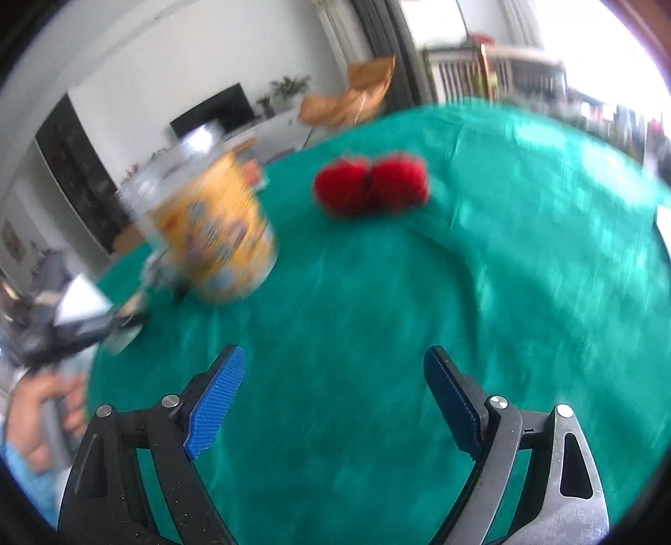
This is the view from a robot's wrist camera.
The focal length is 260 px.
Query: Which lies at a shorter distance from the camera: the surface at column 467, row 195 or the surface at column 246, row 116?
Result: the surface at column 467, row 195
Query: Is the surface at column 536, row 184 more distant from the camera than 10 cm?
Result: Yes.
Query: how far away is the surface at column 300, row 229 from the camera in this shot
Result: About 29.4 cm.
